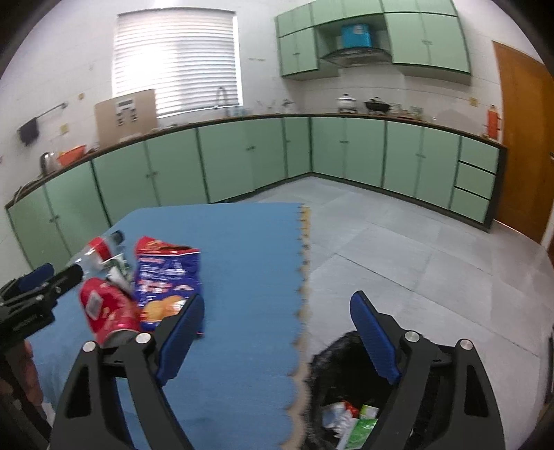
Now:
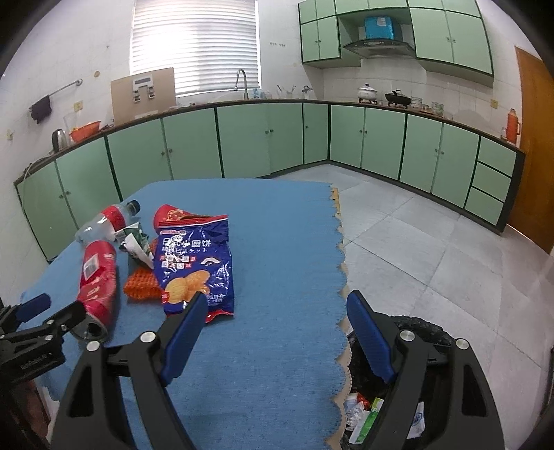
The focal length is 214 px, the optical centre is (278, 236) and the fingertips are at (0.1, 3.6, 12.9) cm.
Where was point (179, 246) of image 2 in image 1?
[156, 273]
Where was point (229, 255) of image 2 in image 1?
[199, 283]
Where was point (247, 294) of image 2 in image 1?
[215, 317]
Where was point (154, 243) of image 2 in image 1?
[135, 270]
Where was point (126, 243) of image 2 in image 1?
[111, 274]
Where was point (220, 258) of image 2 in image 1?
[192, 286]
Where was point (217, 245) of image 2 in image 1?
[190, 274]
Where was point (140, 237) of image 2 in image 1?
[123, 267]
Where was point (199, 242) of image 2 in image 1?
[174, 271]
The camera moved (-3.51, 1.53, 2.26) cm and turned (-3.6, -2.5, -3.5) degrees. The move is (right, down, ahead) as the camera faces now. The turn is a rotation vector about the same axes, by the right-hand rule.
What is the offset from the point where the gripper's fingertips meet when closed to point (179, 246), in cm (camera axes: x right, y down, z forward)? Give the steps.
Match in image 1: (156, 273)
Lens distortion: too large to triangulate
Estimated depth: about 22.3 cm
Right of the camera: about -11.2 cm
Down from the camera: about 1.2 cm
Offset = (right, down, depth) - fingertips = (-11.2, 1.2, 22.3) - (0.1, 3.6, 12.9) = (-11.3, -2.4, 9.4) cm
Between the fingers? no
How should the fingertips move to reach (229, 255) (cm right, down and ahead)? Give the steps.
Match in image 1: (199, 283)
Lens distortion: too large to triangulate
Estimated depth: about 22.2 cm
Right of the camera = (x - centre x) * depth / focal length = (229 - 278) * 22.2 / 214 = -5.1 cm
Down from the camera = (y - centre y) * depth / focal length = (255 - 236) * 22.2 / 214 = 2.0 cm
Offset = (right, down, depth) - fingertips = (-5.1, 2.0, 22.2) - (0.1, 3.6, 12.9) = (-5.2, -1.6, 9.3) cm
Between the fingers? no
